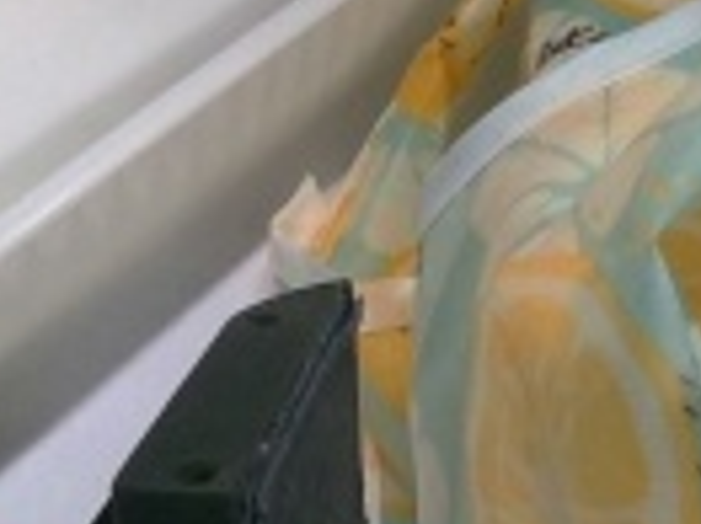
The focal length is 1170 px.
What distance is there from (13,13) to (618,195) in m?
0.13

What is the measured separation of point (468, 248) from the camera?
0.457ft

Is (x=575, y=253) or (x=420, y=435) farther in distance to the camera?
(x=420, y=435)

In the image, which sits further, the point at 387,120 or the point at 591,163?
the point at 387,120

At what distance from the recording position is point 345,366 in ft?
0.32

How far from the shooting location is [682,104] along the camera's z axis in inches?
4.82

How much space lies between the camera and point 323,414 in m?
0.09

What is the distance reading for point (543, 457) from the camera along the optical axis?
0.401ft

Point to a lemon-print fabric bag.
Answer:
[655, 253]

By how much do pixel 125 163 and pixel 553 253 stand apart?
6.4 centimetres

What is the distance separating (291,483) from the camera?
3.17 inches

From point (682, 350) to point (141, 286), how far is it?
0.11 m

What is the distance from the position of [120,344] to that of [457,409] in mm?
70

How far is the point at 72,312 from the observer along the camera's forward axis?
0.608 ft

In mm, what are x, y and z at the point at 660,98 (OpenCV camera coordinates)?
(36, -19, 132)

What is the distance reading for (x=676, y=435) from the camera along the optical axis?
10.7cm

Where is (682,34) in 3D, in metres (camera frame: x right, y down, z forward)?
(0.041, -0.028, 0.141)
